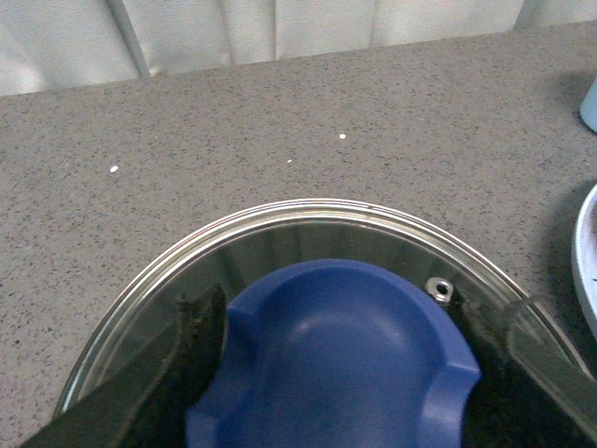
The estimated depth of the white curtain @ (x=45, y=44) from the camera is thirty-two centimetres.
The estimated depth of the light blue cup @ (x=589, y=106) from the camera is thirty-one centimetres.
